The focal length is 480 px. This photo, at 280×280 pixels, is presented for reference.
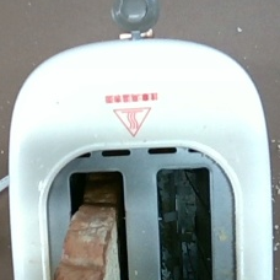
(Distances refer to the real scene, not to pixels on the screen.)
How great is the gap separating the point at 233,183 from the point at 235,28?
18.9 cm

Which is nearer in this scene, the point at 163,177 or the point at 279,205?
the point at 163,177

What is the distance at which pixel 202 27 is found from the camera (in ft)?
1.229

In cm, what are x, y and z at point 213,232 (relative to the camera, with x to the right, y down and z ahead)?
(3.6, 4.5, 23.2)

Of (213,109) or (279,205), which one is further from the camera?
(279,205)

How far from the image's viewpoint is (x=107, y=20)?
0.374 meters

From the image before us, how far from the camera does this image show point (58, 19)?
0.372m

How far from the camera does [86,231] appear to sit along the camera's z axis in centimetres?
19.7

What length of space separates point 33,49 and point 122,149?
0.186 metres

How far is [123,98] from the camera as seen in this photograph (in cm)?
21.8

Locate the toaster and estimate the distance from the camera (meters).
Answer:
[138, 101], 0.218 meters

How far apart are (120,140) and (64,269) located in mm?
66

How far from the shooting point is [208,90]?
0.720ft

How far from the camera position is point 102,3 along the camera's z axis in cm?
37.2

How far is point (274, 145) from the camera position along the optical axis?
1.266 feet

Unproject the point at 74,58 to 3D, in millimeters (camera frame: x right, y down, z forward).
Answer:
(-31, -38, 222)

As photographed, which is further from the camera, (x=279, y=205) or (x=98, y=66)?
(x=279, y=205)

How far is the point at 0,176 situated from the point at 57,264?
0.576 feet
